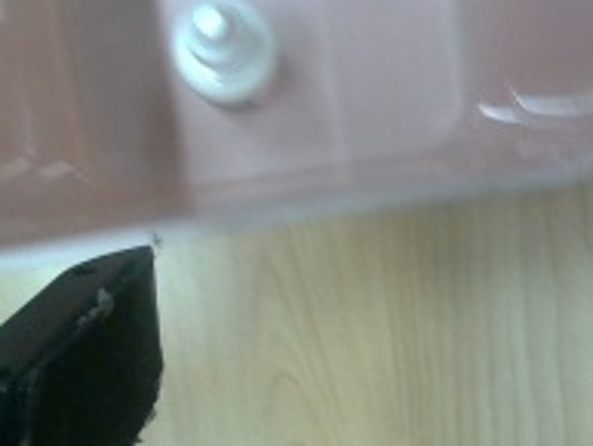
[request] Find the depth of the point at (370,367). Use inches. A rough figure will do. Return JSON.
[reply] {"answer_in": 10}
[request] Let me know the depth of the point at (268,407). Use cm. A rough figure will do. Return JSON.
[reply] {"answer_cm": 26}
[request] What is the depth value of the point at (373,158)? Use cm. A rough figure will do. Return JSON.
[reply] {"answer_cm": 25}
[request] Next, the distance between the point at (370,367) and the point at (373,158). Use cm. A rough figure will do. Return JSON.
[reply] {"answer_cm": 8}
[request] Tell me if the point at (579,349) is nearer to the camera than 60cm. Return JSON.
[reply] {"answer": true}
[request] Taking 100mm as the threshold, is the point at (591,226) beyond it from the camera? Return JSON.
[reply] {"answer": true}
